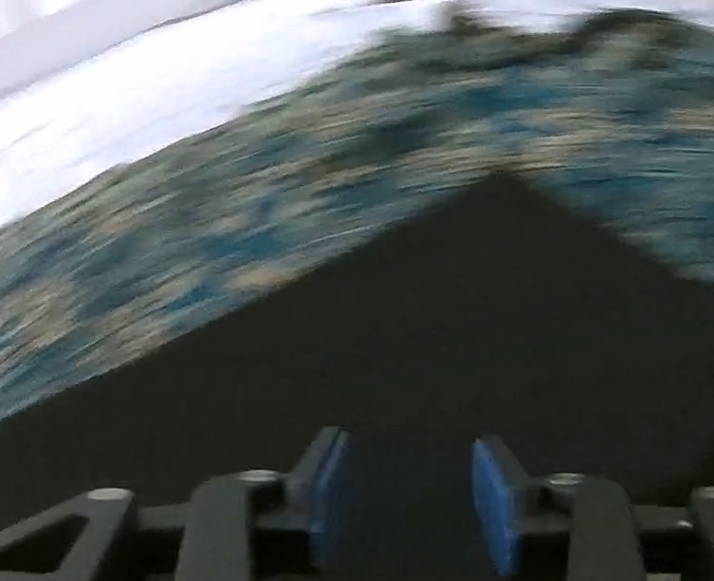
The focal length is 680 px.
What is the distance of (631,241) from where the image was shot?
286 millimetres

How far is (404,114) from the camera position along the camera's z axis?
0.484 meters

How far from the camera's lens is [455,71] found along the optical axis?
1.825ft

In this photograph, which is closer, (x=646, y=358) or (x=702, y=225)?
(x=646, y=358)

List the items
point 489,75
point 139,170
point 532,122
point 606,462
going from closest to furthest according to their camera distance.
point 606,462 → point 532,122 → point 489,75 → point 139,170

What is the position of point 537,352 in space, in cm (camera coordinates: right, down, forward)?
(6.7, 2.3, 24.9)

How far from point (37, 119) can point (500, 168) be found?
98.9 centimetres

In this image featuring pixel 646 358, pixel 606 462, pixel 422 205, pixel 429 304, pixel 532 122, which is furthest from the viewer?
pixel 532 122

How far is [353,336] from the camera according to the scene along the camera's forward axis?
301mm

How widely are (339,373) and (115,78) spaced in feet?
3.423

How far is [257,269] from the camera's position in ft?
1.268

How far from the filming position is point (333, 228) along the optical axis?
39.8cm

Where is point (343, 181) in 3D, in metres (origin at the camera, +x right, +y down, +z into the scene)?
(-0.009, -0.070, 0.443)

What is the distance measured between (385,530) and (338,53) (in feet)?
2.101

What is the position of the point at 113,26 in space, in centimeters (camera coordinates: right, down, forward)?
(-62.3, -65.8, 157.1)

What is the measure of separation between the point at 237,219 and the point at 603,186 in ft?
0.773

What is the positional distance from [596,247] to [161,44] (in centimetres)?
124.9

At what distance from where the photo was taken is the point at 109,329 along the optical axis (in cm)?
38.3

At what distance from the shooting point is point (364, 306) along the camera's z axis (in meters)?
0.315

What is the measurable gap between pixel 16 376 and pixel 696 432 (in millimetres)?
356

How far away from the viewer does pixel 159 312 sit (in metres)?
0.380

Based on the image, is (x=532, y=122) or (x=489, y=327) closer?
(x=489, y=327)

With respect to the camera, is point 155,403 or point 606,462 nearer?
point 606,462
